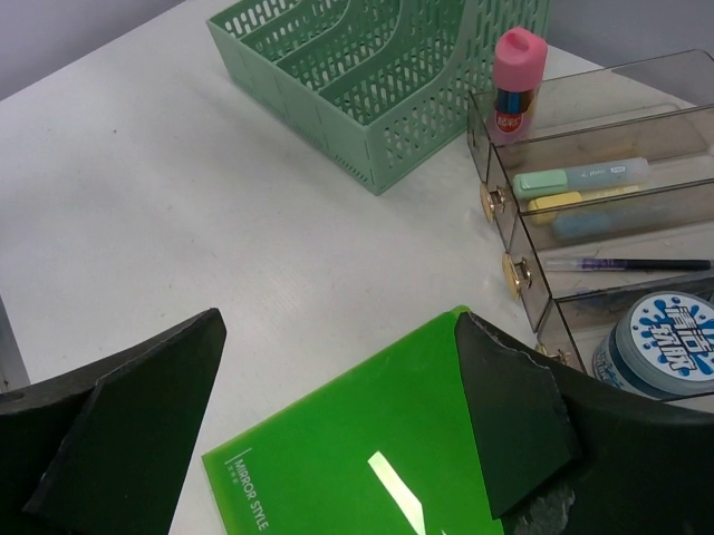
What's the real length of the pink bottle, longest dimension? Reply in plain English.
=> 9.8cm end to end.
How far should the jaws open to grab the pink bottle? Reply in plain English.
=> Close to 3.7cm.
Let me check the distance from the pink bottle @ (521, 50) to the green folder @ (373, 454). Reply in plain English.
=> About 34.1cm, straight-line.
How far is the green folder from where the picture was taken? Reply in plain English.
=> 32.6cm from the camera.
